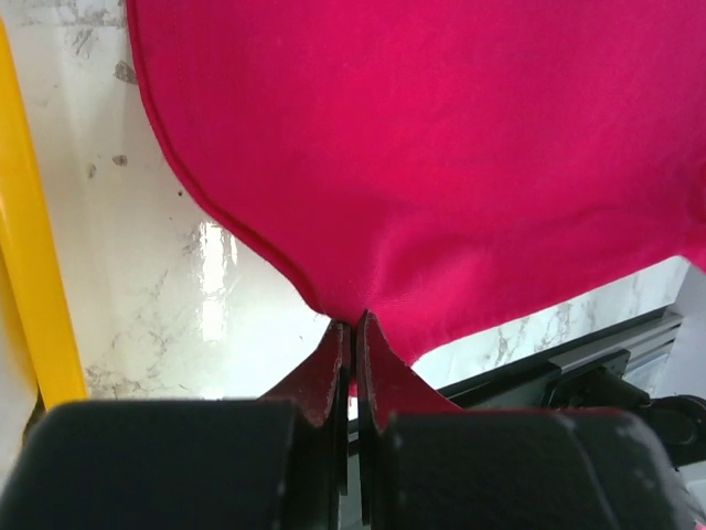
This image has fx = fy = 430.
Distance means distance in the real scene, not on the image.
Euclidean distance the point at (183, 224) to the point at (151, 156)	33 mm.
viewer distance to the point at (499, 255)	309 mm.
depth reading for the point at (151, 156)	183 mm.
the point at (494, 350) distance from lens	404 mm.
